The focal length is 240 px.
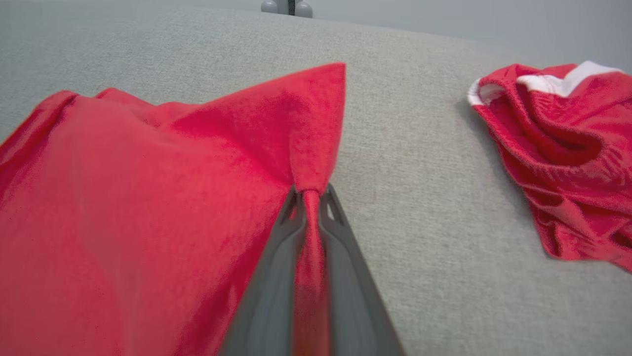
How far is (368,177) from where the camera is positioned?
162 millimetres

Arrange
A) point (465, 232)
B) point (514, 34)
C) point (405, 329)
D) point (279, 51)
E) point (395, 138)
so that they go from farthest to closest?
point (514, 34) > point (279, 51) > point (395, 138) > point (465, 232) > point (405, 329)

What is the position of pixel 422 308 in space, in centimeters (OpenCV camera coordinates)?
(5.7, 7.1, 12.6)

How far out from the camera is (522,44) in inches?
20.09

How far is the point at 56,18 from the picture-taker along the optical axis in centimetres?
27.0

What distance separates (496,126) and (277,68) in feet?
0.596

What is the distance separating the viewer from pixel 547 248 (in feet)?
0.466

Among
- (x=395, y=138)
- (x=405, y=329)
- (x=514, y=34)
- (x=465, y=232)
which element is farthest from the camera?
(x=514, y=34)

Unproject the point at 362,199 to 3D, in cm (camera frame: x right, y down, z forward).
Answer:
(3.0, 1.5, 15.4)

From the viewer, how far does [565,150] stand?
143 millimetres

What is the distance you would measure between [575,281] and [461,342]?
86mm

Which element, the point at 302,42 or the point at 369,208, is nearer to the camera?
the point at 369,208

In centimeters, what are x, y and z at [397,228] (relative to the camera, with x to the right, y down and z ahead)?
(5.0, 3.2, 14.6)

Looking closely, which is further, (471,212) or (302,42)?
(302,42)

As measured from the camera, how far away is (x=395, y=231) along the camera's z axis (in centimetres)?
14.5

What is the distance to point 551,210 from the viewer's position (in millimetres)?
134

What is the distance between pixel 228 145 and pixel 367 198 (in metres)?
0.094

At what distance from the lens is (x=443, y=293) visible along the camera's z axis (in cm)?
13.0

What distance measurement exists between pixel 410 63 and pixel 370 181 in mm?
146

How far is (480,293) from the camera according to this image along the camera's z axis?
130mm

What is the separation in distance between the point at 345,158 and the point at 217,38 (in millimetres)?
192
